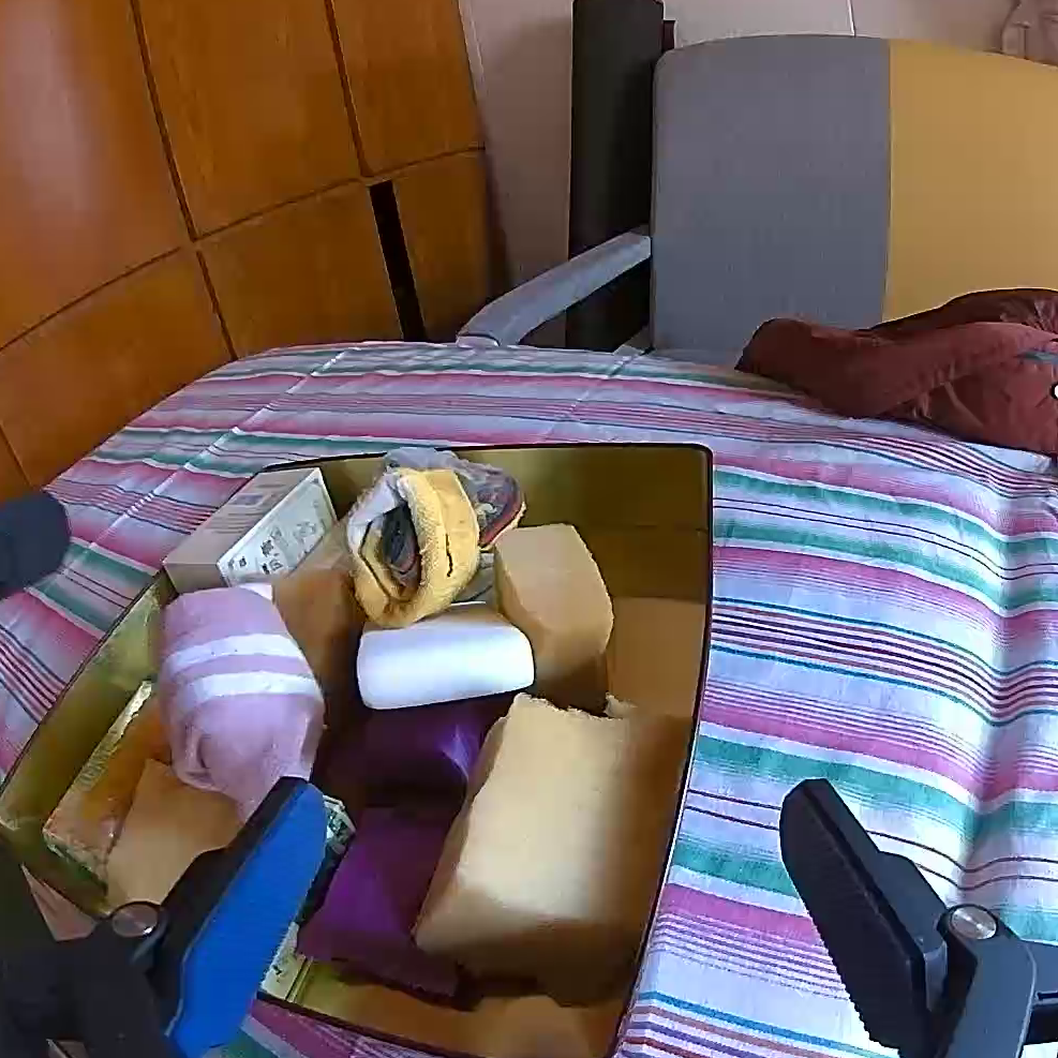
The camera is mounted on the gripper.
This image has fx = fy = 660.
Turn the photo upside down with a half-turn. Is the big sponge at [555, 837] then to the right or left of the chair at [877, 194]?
Right
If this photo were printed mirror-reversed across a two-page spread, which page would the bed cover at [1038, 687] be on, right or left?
Left
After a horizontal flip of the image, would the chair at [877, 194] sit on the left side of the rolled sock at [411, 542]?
Yes
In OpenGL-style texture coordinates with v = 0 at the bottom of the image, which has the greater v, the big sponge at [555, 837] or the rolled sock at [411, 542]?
The rolled sock
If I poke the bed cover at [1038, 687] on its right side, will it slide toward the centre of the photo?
Yes
